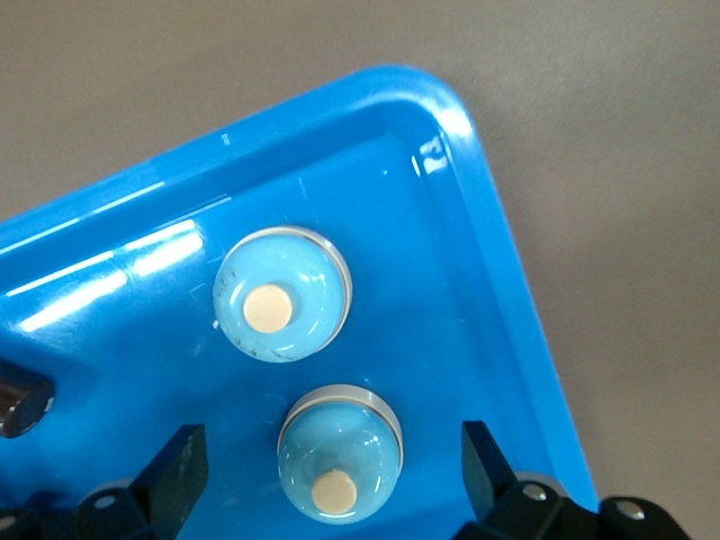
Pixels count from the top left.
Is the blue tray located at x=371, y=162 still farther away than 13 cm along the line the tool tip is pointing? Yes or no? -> No
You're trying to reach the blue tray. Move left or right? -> Right
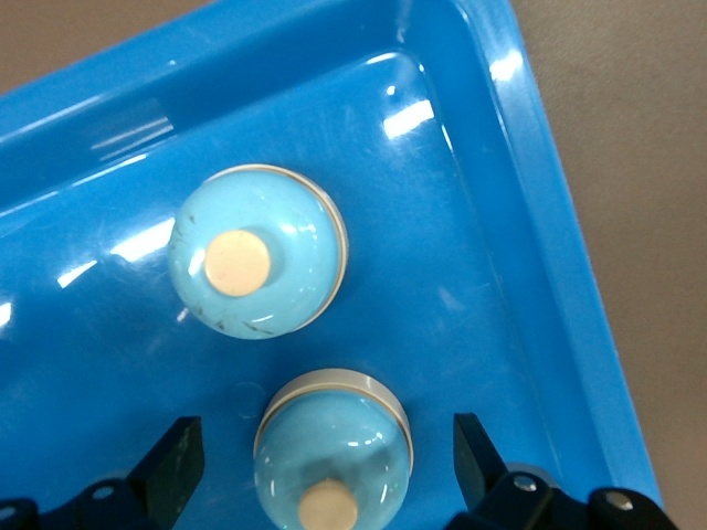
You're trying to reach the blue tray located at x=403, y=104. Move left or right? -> Right
